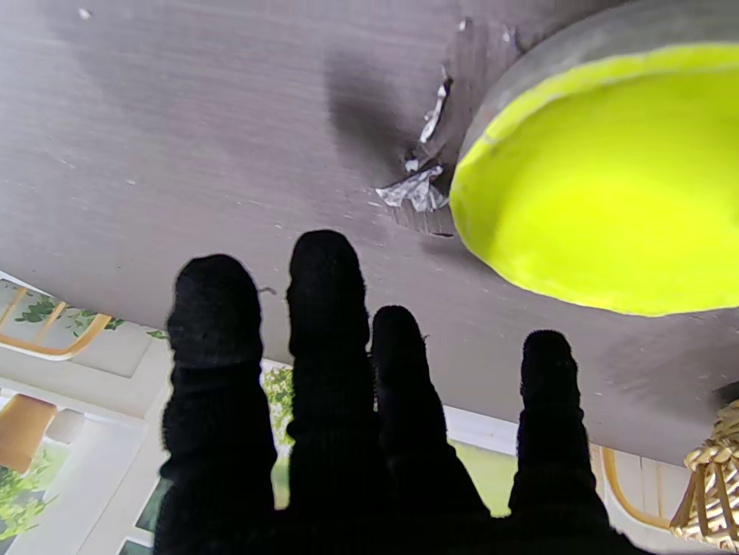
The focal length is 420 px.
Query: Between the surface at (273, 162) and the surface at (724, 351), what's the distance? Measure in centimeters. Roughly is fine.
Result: Roughly 20 centimeters.
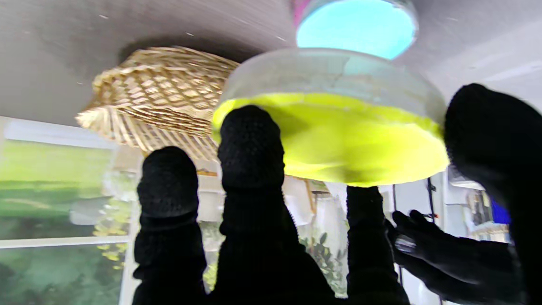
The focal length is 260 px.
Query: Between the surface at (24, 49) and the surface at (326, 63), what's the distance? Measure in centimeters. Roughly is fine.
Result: Roughly 34 centimeters.
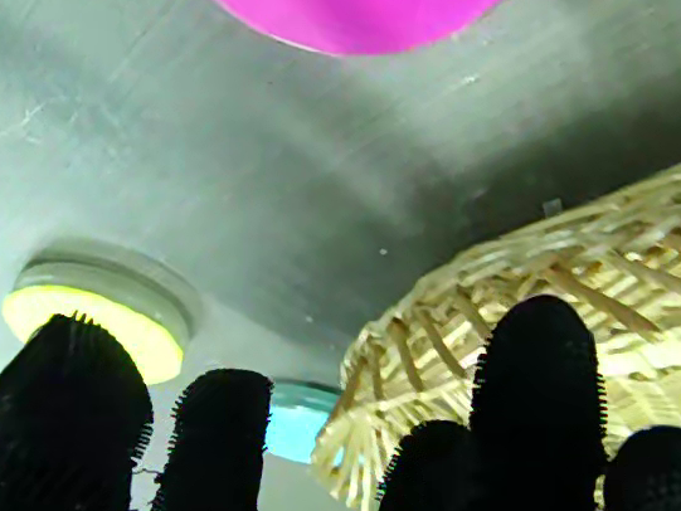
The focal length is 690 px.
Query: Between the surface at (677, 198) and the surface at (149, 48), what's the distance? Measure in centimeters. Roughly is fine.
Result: Roughly 16 centimeters.
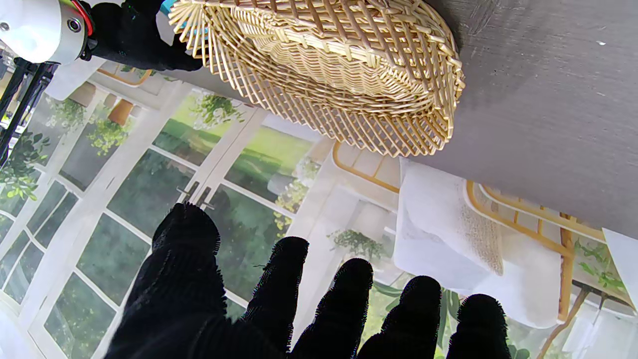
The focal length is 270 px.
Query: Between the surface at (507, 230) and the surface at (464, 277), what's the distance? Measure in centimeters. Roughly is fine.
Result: Roughly 11 centimeters.
